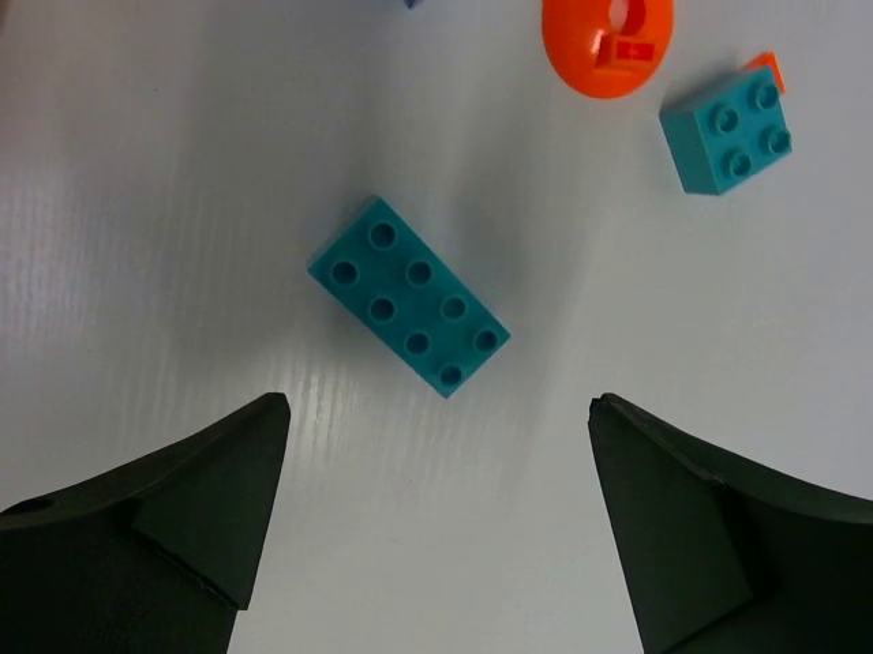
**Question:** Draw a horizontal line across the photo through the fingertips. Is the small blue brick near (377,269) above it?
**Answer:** Yes.

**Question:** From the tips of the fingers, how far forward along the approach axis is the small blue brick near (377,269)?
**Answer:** It's 42mm.

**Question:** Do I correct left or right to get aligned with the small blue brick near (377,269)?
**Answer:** Left.

